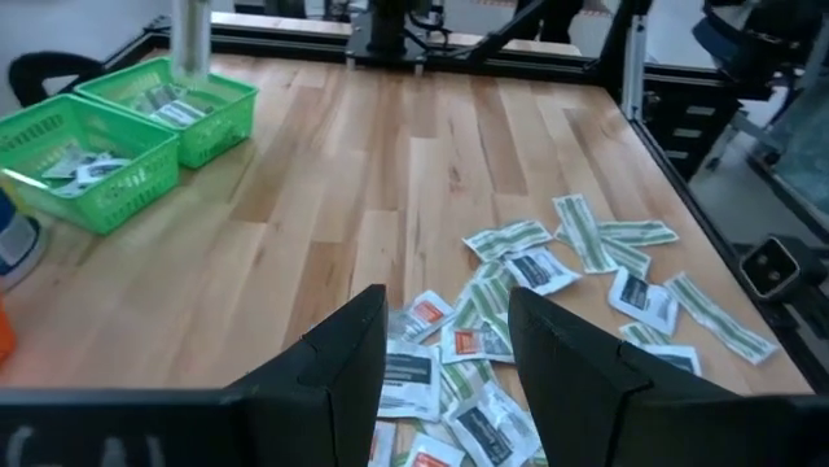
**How far off is the long green-and-white paper bandage strip at pixel column 501, row 240 from the hand's fingertips (mm)? Format: JSON**
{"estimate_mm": 302}

**How far ahead along the tool axis is the green-and-white strip packet at pixel column 753, row 348 from the TCP (mm)? Format: JSON**
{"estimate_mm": 191}

**Before grasping the wipe packet at pixel column 409, row 396, does the gripper need to go left? Format: JSON**
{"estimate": true}

**Which side would I find the green-and-white strip packet at pixel column 753, row 348 on relative to my fingers, left or right? Format: JSON**
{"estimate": "right"}

**Would a 92 mm advance of the TCP along its approach vector fall short of the wipe packet at pixel column 409, row 396? Format: JSON**
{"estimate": true}

